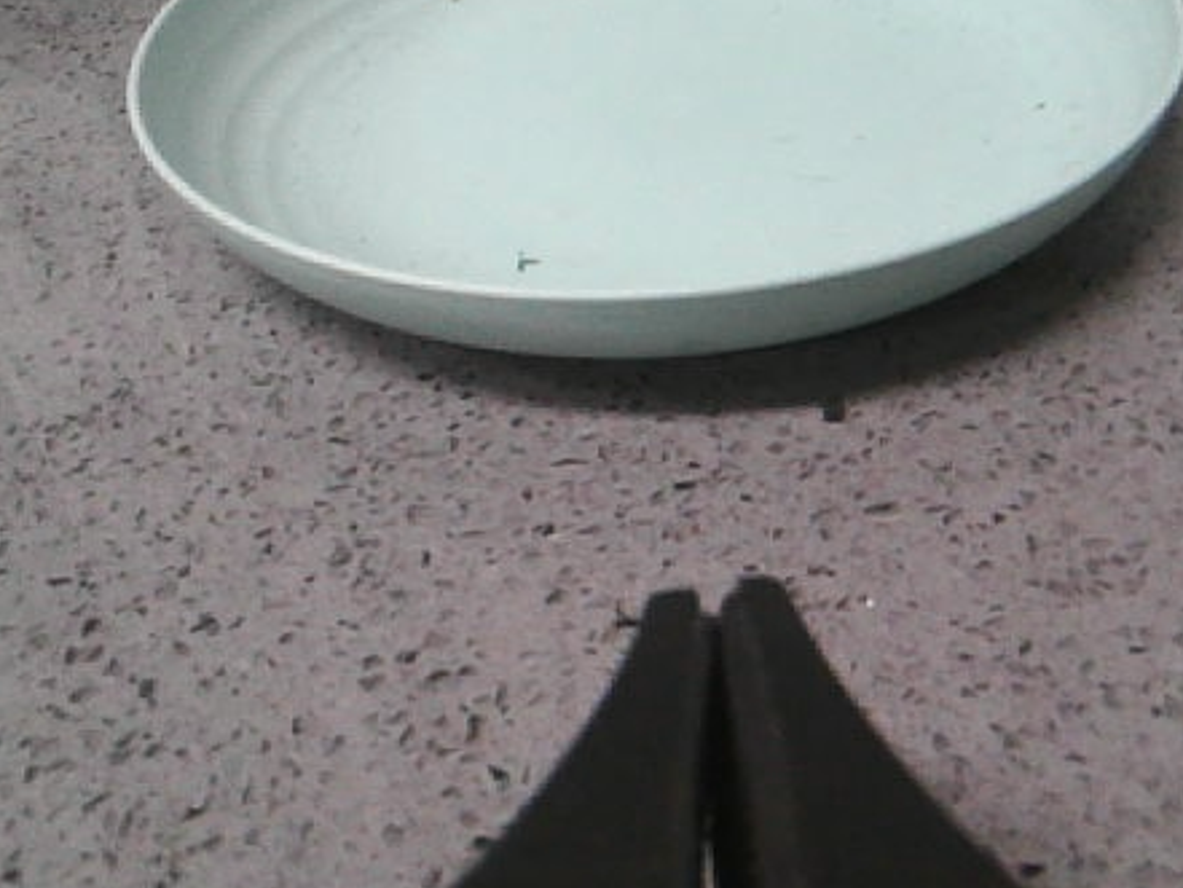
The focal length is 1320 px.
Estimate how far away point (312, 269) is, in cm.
19.6
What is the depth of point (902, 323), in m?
0.219
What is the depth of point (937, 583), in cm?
17.5
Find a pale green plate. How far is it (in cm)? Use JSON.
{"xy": [655, 73], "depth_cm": 28.8}
